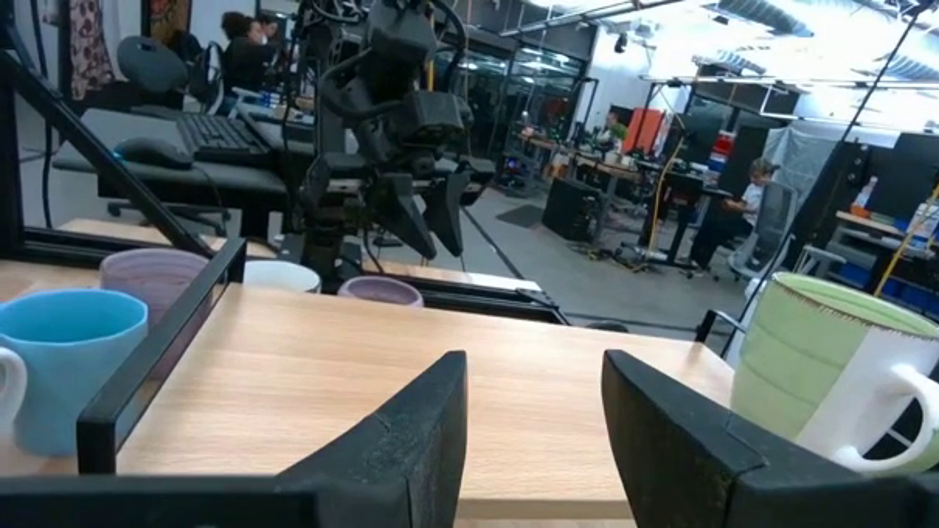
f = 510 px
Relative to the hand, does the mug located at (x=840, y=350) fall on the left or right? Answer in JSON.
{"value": "right"}

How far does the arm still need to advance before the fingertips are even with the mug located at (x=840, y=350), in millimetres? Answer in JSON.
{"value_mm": 108}

